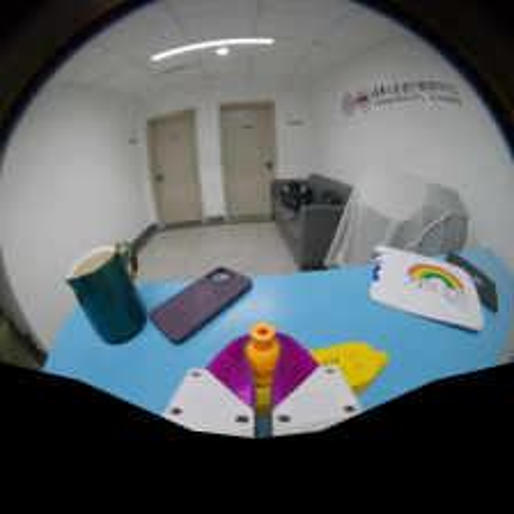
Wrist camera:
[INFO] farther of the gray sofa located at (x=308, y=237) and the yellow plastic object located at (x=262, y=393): the gray sofa
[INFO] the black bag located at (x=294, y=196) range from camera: 251.4 cm
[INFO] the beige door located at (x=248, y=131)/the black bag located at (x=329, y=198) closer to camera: the black bag
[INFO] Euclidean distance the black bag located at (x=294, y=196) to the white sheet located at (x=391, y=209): 192.4 cm
